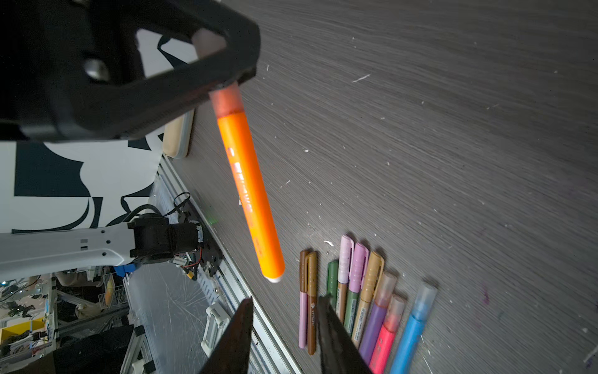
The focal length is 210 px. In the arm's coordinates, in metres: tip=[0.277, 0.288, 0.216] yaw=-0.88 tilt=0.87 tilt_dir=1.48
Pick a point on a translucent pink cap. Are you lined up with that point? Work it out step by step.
Translucent pink cap: pixel (387, 282)
Going straight down, the gripper lands at: (395, 248)
Gap right in the image: about -0.008 m
Gap up in the image: about -0.035 m
Image right, in the arm's axes = (cos(yaw), sin(yaw)) = (cos(-0.88), sin(-0.88)) = (0.637, -0.771)
Image up, in the arm's axes = (-sin(yaw), cos(yaw)) = (0.771, 0.637)
Move = gap right * image right + gap up * image up = -0.008 * (0.637, -0.771) + (-0.035) * (0.771, 0.637) = (-0.032, -0.016) m
New position = tip + move = (0.277, 0.288) + (-0.032, -0.016) = (0.245, 0.272) m
Distance to move = sqrt((-0.032)^2 + (-0.016)^2) = 0.036 m
Lined up (within 0.02 m)? 0.036 >= 0.02, so no
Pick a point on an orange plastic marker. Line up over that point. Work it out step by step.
Orange plastic marker: pixel (227, 103)
Going straight down, the gripper lands at: (395, 248)
Gap right in the image: about -0.020 m
Gap up in the image: about 0.090 m
Image right, in the arm's axes = (cos(yaw), sin(yaw)) = (cos(-0.88), sin(-0.88)) = (0.637, -0.771)
Image up, in the arm's axes = (-sin(yaw), cos(yaw)) = (0.771, 0.637)
Move = gap right * image right + gap up * image up = -0.020 * (0.637, -0.771) + 0.090 * (0.771, 0.637) = (0.057, 0.073) m
New position = tip + move = (0.277, 0.288) + (0.057, 0.073) = (0.334, 0.361) m
Distance to move = sqrt(0.057^2 + 0.073^2) = 0.093 m
Lined up before the move (within 0.02 m)? 0.093 >= 0.02, so no
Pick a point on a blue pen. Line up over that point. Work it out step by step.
Blue pen: pixel (414, 329)
Going straight down, the gripper lands at: (395, 248)
Gap right in the image: about 0.017 m
Gap up in the image: about -0.075 m
Image right, in the arm's axes = (cos(yaw), sin(yaw)) = (cos(-0.88), sin(-0.88)) = (0.637, -0.771)
Image up, in the arm's axes = (-sin(yaw), cos(yaw)) = (0.771, 0.637)
Move = gap right * image right + gap up * image up = 0.017 * (0.637, -0.771) + (-0.075) * (0.771, 0.637) = (-0.047, -0.061) m
New position = tip + move = (0.277, 0.288) + (-0.047, -0.061) = (0.230, 0.227) m
Distance to move = sqrt((-0.047)^2 + (-0.061)^2) = 0.077 m
Lined up before the move (within 0.02 m)? 0.077 >= 0.02, so no
